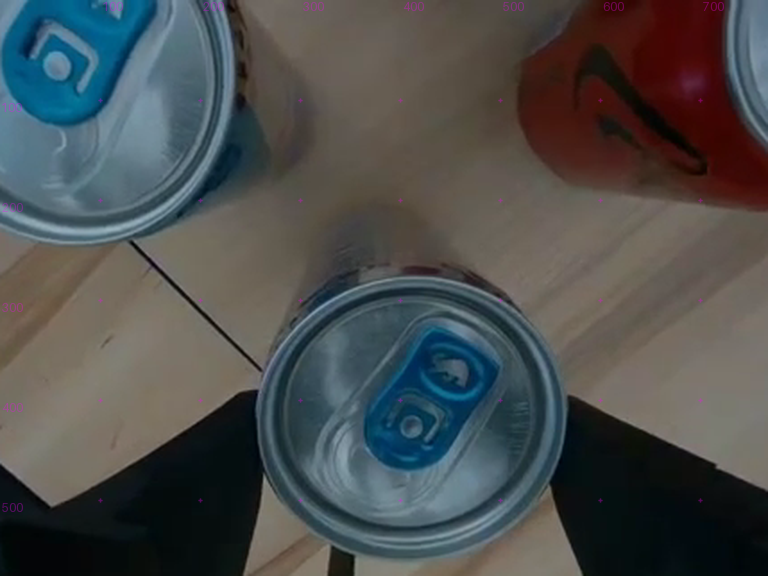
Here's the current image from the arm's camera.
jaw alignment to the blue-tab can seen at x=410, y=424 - left: 0.3 cm / up: 0.8 cm
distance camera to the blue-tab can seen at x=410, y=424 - 9.6 cm
